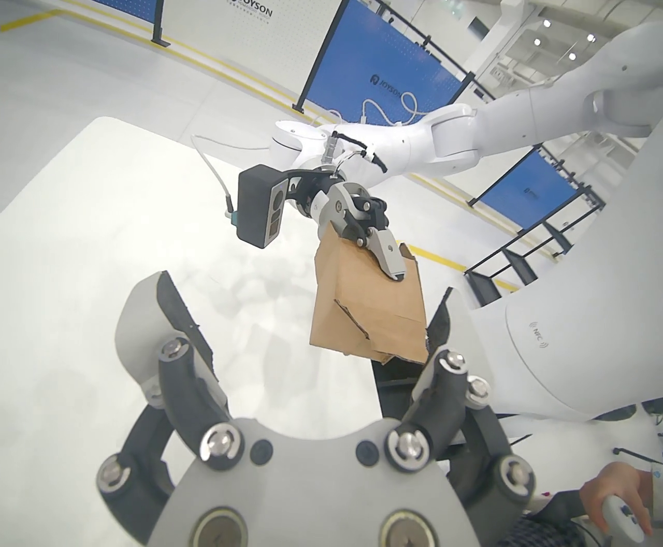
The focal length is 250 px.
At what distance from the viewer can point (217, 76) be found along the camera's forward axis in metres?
2.24

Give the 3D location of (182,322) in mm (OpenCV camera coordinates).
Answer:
(-50, 17, 91)

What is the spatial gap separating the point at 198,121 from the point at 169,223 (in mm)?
1734

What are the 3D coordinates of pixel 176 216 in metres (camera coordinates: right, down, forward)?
(-0.249, -0.109, 0.435)

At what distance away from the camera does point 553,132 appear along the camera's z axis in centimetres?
34.8

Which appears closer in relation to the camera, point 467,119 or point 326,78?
point 467,119

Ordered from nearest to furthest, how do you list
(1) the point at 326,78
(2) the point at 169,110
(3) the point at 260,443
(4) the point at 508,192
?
1. (3) the point at 260,443
2. (2) the point at 169,110
3. (1) the point at 326,78
4. (4) the point at 508,192

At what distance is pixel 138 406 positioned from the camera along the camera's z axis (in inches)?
10.50

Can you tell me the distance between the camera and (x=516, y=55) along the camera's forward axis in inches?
140.91

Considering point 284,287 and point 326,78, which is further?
point 326,78

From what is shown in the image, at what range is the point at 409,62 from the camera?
230.3 centimetres

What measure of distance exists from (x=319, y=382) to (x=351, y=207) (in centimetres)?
28.5

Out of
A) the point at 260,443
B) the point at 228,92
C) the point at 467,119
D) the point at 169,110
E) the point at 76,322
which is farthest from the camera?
the point at 228,92

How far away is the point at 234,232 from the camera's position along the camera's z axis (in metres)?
0.48

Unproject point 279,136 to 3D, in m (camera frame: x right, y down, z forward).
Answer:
(-0.049, -0.187, 0.322)

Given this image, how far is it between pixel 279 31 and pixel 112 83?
1.51 metres

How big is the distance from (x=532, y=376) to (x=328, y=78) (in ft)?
9.85

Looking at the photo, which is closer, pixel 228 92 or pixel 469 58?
pixel 228 92

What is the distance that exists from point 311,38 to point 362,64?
1.766 ft

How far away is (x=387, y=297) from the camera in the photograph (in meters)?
0.20

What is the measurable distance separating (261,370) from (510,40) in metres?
5.75

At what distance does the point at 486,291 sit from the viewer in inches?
86.52

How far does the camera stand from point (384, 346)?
18.9 centimetres
